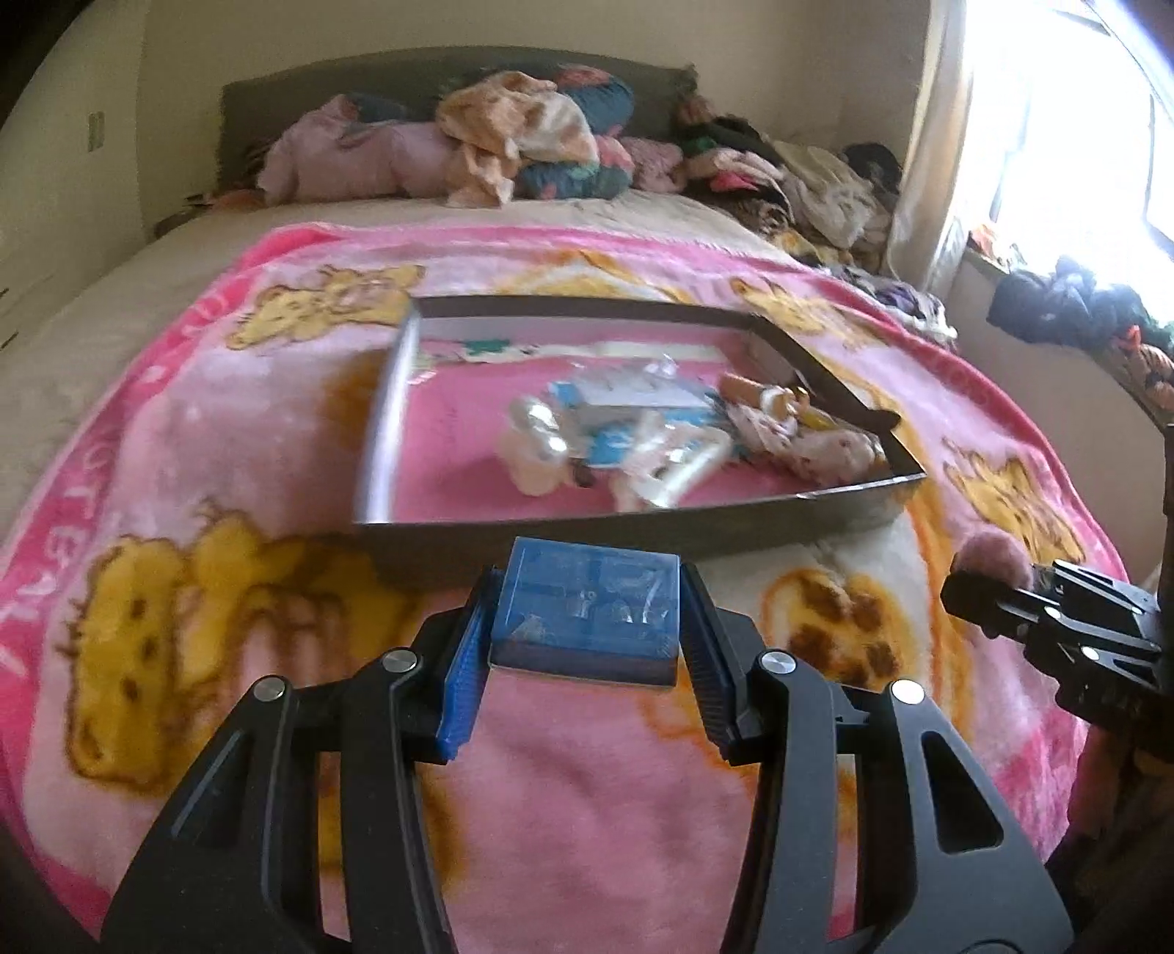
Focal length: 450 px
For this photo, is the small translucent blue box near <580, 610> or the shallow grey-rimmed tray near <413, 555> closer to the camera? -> the small translucent blue box
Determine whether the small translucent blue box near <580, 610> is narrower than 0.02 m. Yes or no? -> no
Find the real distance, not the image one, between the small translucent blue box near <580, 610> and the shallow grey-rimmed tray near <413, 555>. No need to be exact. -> 9 cm
